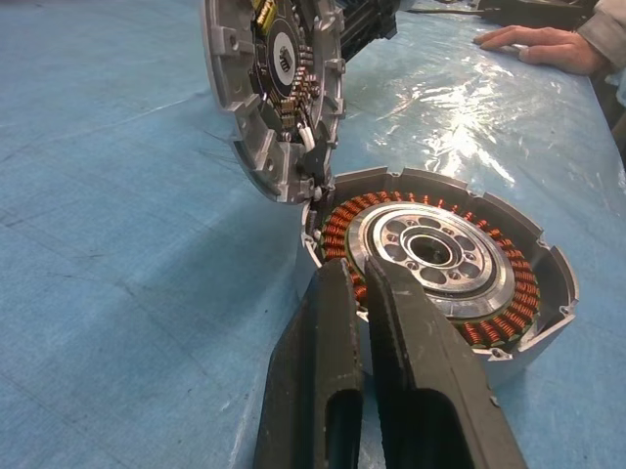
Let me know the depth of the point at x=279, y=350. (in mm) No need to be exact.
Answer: Approx. 71 millimeters
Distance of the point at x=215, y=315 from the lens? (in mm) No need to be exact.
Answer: Approx. 124 millimeters
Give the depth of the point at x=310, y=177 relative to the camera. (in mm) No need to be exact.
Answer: Approx. 124 millimeters
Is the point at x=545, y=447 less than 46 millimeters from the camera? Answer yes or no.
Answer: No
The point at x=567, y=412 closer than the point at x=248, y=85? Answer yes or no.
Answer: No
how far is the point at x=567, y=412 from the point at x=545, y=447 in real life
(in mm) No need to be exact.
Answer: Approx. 17 millimeters
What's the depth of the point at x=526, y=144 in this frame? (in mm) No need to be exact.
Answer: Approx. 283 millimeters
